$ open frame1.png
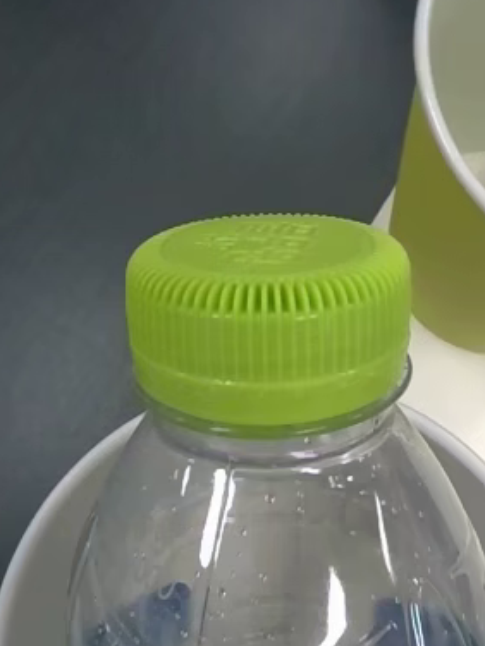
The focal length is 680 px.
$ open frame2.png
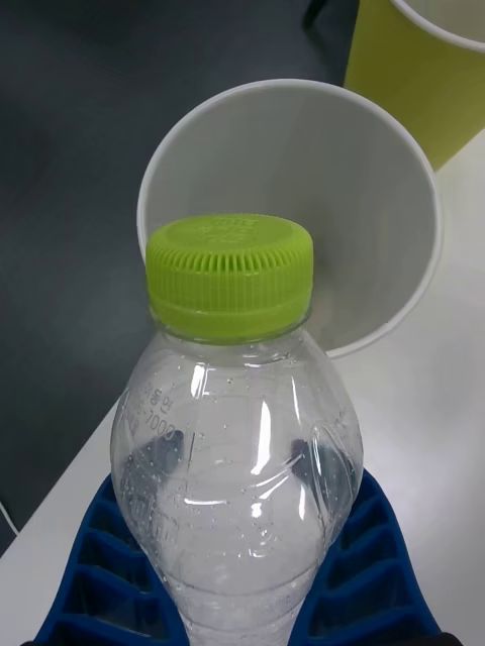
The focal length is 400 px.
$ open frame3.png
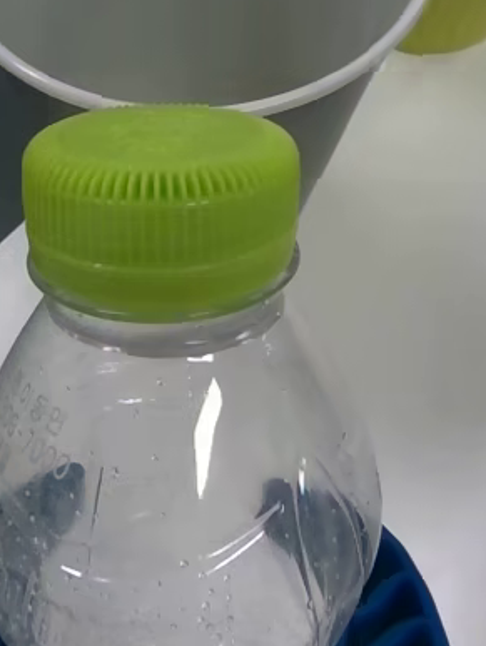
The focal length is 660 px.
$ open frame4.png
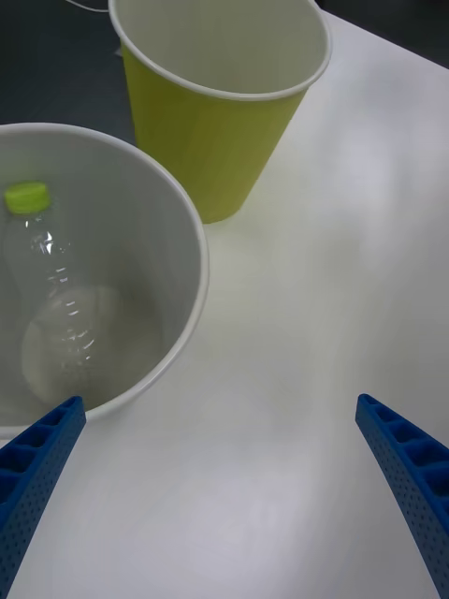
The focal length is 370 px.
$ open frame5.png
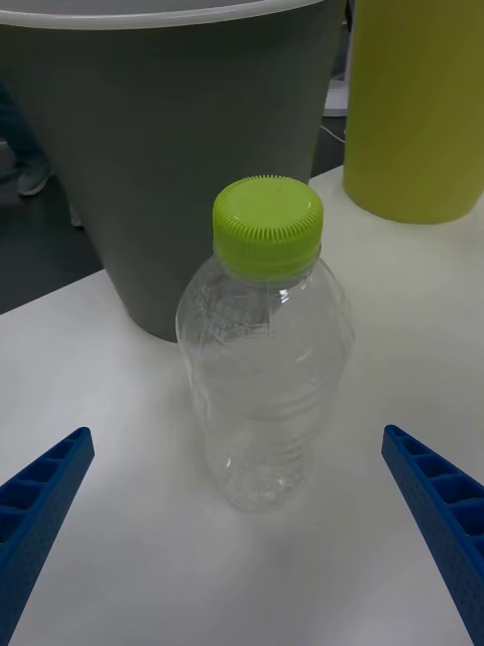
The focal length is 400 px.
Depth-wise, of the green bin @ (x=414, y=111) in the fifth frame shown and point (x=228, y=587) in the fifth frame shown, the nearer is point (x=228, y=587) in the fifth frame shown.
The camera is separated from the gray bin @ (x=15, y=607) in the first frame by 0.236 m.
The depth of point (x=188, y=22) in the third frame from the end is 0.412 m.
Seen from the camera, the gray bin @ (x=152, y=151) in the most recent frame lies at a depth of 0.191 m.
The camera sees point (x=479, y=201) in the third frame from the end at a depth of 0.496 m.
